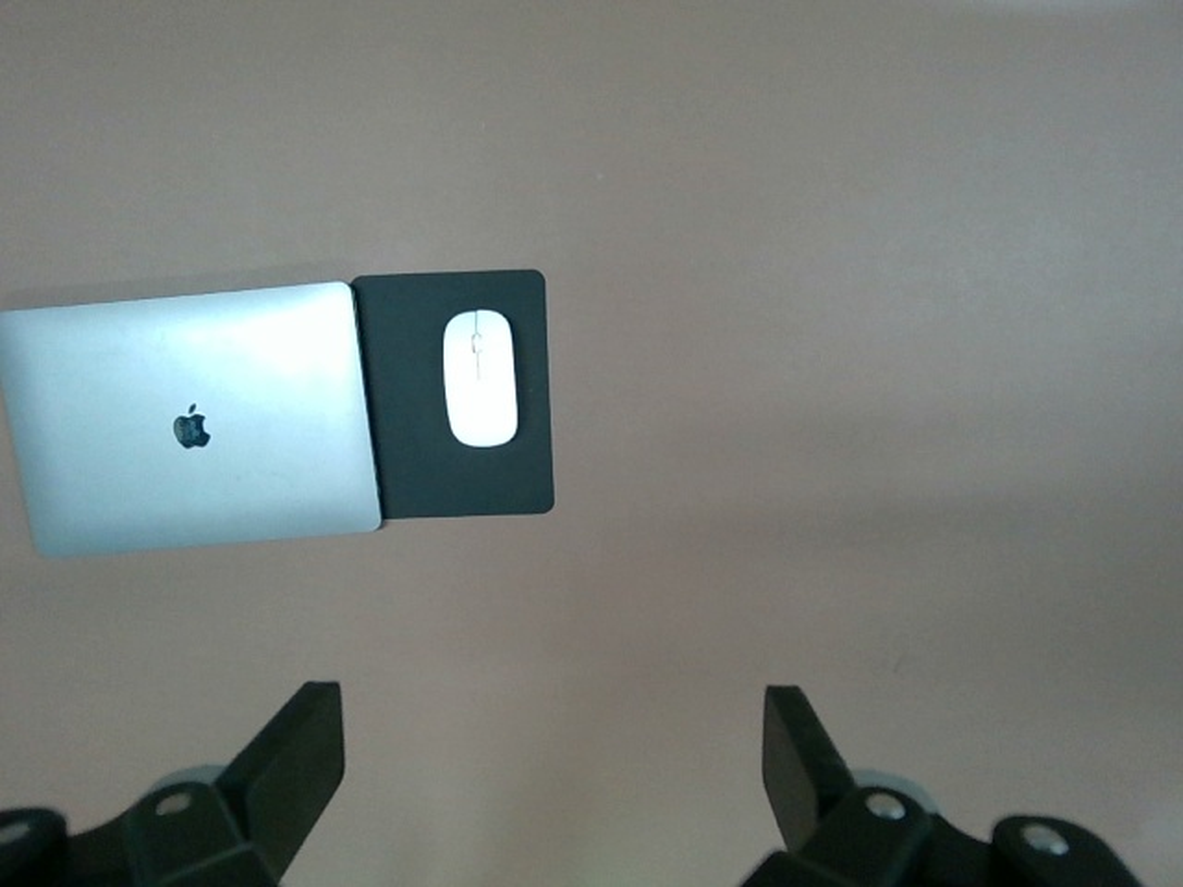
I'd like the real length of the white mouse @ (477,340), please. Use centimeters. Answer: Roughly 11.3 cm
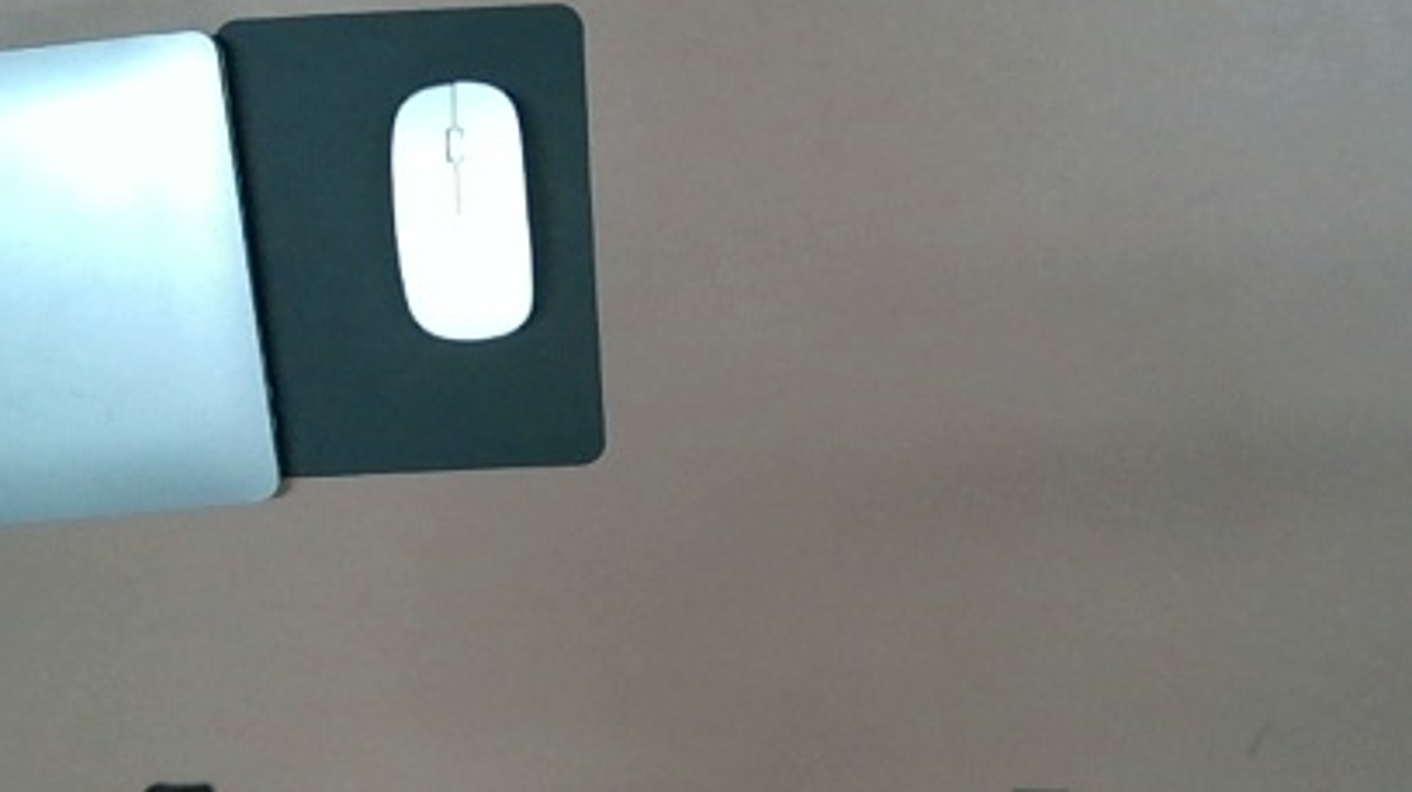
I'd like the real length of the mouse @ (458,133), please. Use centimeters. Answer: Roughly 11.5 cm
